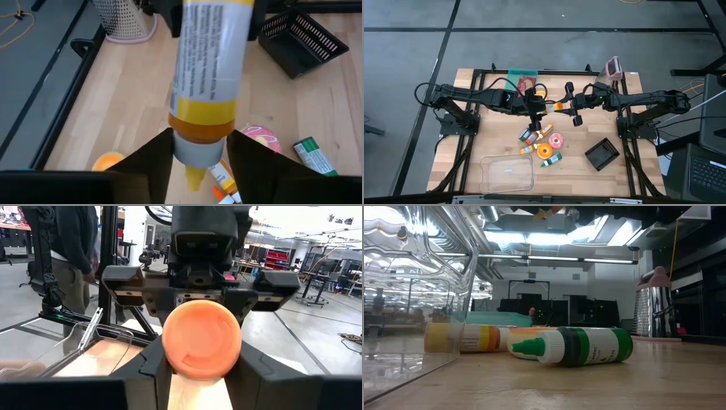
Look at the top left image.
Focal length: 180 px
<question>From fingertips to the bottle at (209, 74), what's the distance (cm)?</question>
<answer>4.4 cm</answer>
